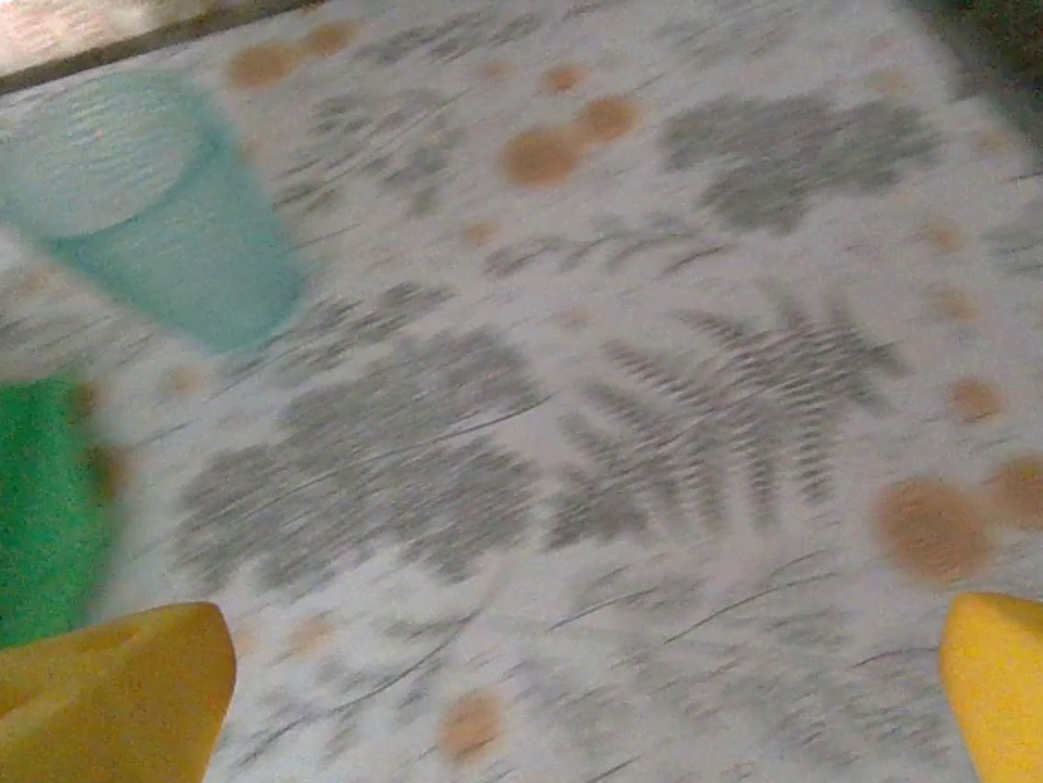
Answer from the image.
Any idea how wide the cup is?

Roughly 0.075 m

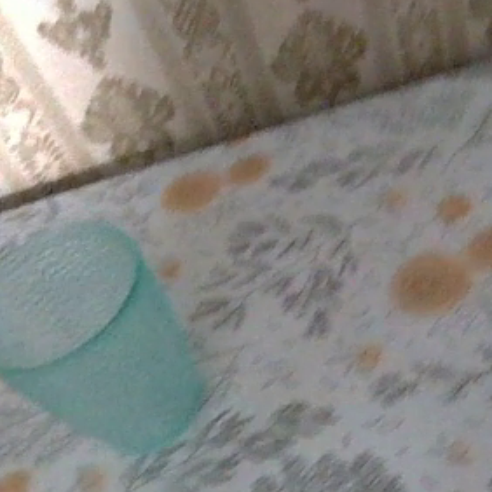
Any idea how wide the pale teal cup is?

Roughly 0.072 m

